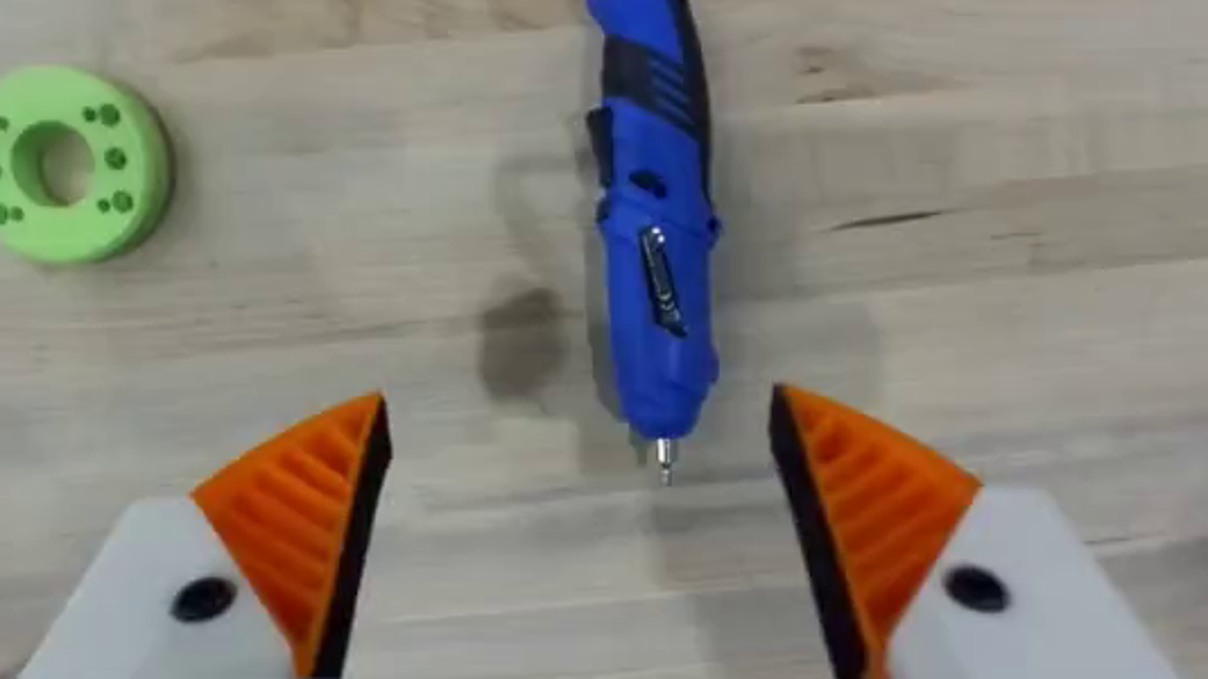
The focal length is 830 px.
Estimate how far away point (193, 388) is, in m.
0.408
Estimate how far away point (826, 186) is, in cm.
39.5
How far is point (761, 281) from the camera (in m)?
0.402
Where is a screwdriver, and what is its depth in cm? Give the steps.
Pixel: (650, 211)
Endpoints: (598, 230), (718, 222)
Span in pixels = sqrt((718 - 598)**2 + (230 - 222)**2) = 120 px
Real span ~ 5.3 cm
Depth = focal length * real span / span in pixels = 830 * 5.3 / 120 = 36.7 cm
